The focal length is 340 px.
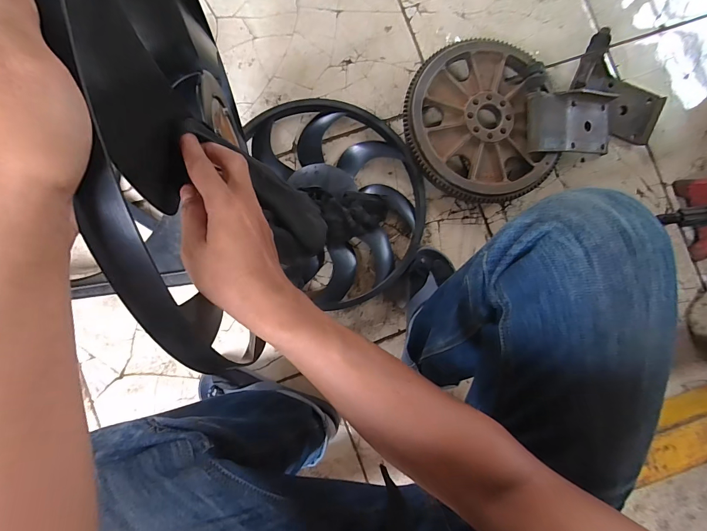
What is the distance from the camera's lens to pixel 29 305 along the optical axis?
0.480 ft

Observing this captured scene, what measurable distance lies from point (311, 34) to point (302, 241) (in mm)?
457

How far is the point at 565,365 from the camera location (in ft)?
0.840

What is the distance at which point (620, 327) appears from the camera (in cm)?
23.0

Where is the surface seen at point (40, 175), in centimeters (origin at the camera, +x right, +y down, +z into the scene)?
(-13.4, -3.9, 14.7)

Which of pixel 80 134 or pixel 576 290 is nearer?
pixel 80 134

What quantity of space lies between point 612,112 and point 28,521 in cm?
96.9

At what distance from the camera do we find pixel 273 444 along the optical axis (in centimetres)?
39.1

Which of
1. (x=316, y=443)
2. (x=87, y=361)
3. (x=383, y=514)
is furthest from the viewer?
(x=87, y=361)

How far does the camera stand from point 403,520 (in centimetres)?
34.1

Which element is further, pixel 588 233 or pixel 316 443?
pixel 316 443

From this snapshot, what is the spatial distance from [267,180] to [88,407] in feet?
1.826

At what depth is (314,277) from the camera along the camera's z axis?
0.654 meters

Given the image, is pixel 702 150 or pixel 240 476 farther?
pixel 702 150

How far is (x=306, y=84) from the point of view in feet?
2.219

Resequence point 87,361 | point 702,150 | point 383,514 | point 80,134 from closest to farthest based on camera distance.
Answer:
1. point 80,134
2. point 383,514
3. point 87,361
4. point 702,150

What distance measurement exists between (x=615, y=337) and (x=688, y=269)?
72.1cm

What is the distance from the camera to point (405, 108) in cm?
65.0

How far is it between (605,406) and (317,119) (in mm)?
629

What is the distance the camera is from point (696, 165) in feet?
2.337

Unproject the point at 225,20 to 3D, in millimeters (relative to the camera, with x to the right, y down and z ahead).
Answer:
(-254, -485, 675)

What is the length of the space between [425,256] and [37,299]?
56.2 centimetres

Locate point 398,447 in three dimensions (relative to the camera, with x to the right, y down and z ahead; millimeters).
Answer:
(34, 135, 254)
